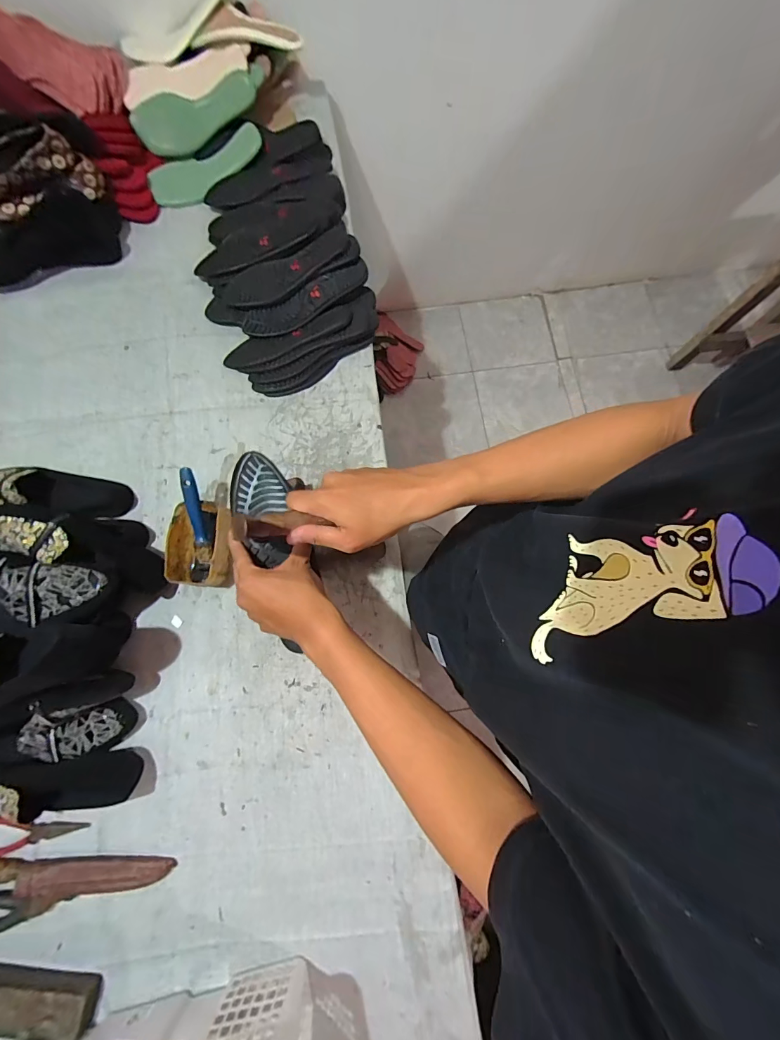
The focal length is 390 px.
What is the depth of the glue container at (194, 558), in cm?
60.9
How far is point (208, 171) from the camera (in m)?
0.757
